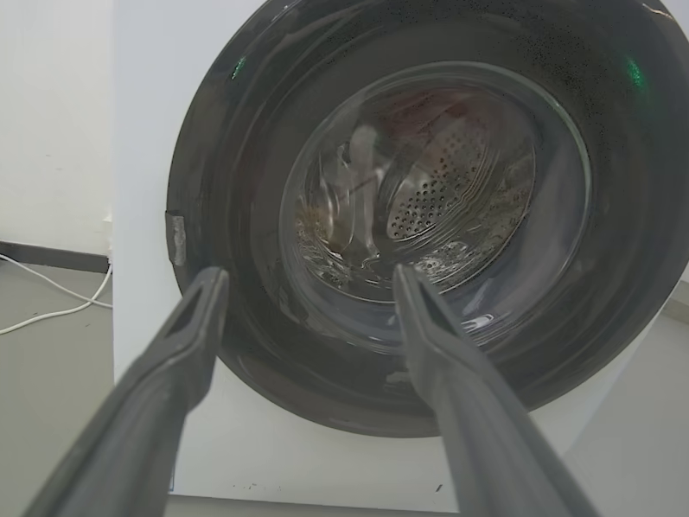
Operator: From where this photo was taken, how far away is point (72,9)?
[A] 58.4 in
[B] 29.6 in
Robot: B
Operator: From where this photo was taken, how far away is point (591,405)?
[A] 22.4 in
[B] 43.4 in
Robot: A
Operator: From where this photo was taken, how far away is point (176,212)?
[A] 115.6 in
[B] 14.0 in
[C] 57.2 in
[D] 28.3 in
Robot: B
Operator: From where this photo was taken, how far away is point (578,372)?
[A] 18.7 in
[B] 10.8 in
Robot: A
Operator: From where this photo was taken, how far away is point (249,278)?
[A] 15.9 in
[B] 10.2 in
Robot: A
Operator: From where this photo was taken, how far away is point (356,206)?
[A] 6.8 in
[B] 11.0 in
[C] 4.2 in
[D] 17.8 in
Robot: D
